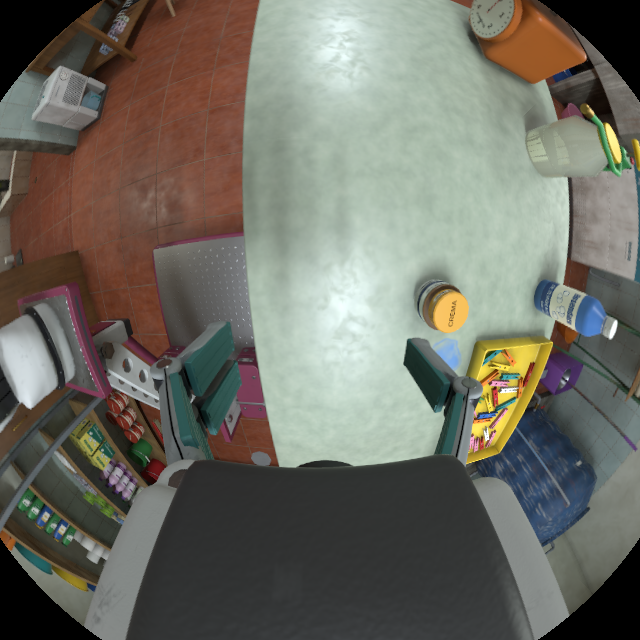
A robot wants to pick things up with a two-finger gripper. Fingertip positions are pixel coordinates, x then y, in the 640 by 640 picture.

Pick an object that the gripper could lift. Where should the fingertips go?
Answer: [[424, 329], [455, 280]]

